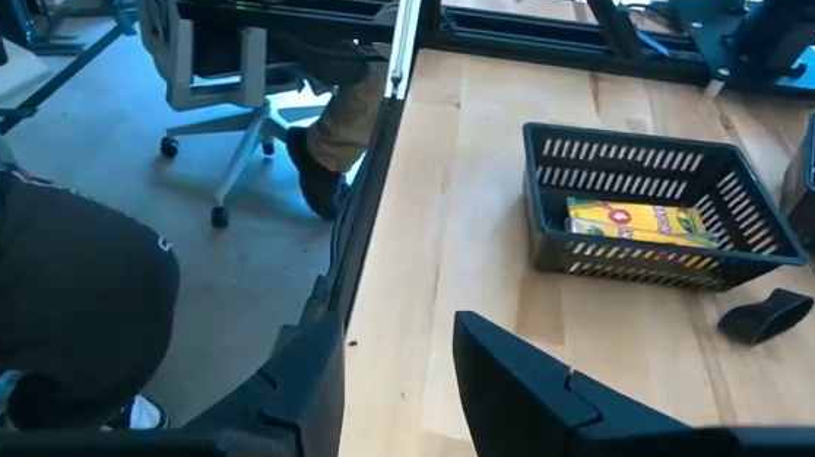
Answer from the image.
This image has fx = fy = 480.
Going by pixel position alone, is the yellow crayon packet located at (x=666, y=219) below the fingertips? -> no
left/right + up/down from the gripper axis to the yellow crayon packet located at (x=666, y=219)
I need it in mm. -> right: 204 mm, then down: 45 mm
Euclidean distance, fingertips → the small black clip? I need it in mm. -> 288 mm
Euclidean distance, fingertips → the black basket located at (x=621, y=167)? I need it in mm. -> 320 mm
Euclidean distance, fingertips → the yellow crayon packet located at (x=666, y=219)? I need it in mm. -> 307 mm
